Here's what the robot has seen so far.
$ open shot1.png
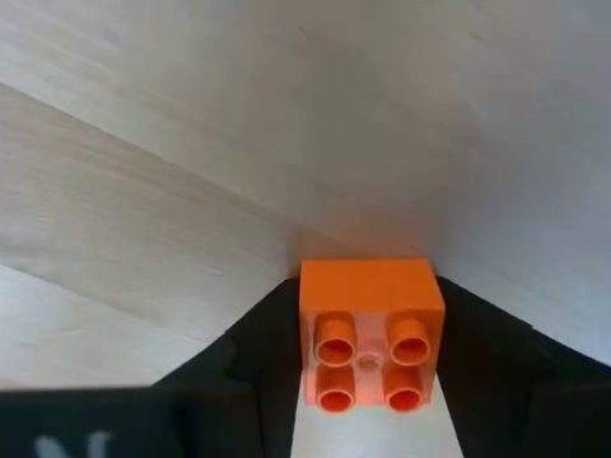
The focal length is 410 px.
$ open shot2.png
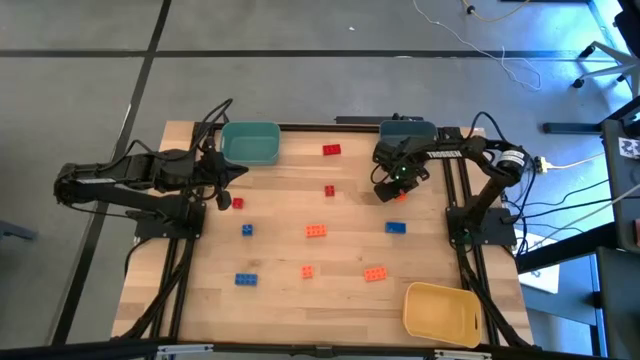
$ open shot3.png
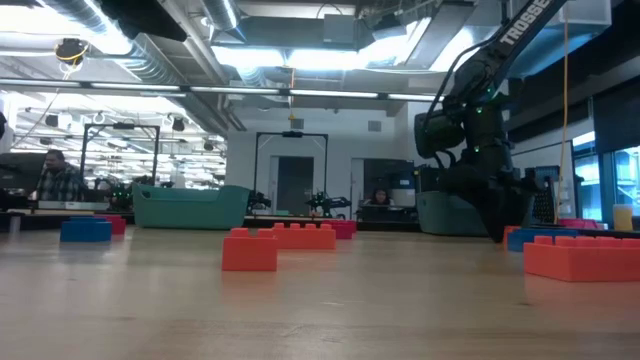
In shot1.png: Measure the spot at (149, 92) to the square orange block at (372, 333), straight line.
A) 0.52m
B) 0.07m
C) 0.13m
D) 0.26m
B)
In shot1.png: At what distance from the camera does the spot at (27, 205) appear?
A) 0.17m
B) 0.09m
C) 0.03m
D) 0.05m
B)
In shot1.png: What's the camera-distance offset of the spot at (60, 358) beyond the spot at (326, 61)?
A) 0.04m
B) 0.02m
A)
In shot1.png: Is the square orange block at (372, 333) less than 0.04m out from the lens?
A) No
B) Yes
A)
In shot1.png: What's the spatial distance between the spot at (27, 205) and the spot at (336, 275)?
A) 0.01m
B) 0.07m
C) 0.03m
B)
